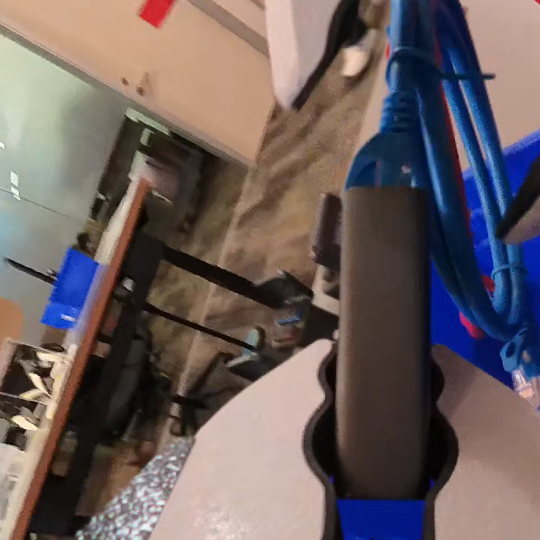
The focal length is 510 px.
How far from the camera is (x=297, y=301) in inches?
22.11

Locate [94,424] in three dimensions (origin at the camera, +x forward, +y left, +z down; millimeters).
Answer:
(1605, 506, 483)

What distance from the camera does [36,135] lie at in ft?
12.96

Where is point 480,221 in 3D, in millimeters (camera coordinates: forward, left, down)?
(301, -126, -27)

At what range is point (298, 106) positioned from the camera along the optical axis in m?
0.13

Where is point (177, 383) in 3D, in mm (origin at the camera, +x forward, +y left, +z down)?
(4018, 662, 906)

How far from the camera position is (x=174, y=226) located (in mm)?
5344

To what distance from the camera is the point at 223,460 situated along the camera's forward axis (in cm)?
8.7

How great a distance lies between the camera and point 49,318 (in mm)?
2050

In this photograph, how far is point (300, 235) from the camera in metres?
2.92

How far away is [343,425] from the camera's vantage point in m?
0.09

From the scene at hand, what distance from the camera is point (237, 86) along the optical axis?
4.55m

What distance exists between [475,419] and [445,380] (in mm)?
14
